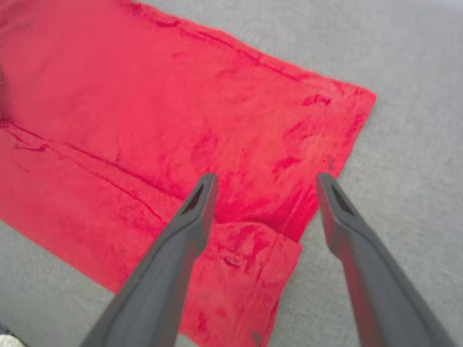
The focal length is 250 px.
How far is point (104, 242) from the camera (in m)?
0.185
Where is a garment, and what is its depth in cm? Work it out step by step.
Position in the image: (140, 102)
Endpoints: (67, 261), (175, 16)
Size in the image = √((175 - 67)² + (261 - 16)²) = 268 px
Real size ≈ 24.0 cm
Depth = focal length · real size / size in the image = 250 · 24.0 / 268 = 22.4 cm
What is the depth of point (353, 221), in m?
0.080
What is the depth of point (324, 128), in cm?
20.8
